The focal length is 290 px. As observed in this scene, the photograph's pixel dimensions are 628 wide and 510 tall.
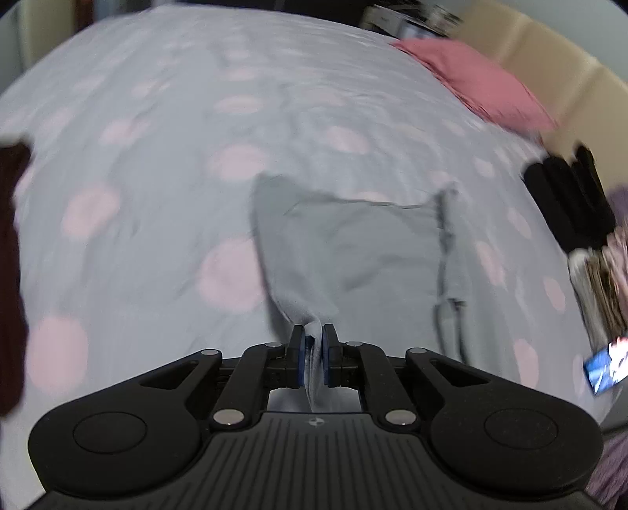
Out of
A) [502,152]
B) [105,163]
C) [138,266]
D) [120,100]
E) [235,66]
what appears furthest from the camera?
[502,152]

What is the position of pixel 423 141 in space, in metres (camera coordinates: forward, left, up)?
(0.511, -0.211, 0.234)

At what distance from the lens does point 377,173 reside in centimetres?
40.2

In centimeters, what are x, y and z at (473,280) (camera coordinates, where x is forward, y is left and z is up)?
(31.8, -19.1, -2.4)

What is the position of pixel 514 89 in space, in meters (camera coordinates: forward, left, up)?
(0.762, -0.743, 0.642)

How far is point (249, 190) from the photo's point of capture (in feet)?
1.044

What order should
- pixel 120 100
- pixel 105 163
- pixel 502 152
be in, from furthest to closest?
pixel 502 152, pixel 120 100, pixel 105 163

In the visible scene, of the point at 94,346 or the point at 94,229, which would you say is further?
the point at 94,229

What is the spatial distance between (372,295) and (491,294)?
168 millimetres

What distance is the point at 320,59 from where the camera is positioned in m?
0.659

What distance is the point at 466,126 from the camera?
2.130 ft

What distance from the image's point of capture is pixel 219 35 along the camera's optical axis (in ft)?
2.117

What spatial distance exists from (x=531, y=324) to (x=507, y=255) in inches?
4.60

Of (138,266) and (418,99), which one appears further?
(418,99)

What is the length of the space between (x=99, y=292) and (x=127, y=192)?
0.410ft

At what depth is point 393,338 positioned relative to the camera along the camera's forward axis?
263mm

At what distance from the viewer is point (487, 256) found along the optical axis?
37.4 centimetres

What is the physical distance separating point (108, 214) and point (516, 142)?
42.72 inches

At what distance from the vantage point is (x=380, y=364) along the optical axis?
0.090m

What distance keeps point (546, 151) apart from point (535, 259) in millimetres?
879

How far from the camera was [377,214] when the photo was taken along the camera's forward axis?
0.350 metres

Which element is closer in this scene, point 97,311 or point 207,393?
point 207,393

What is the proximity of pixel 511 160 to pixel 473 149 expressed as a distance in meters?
0.176
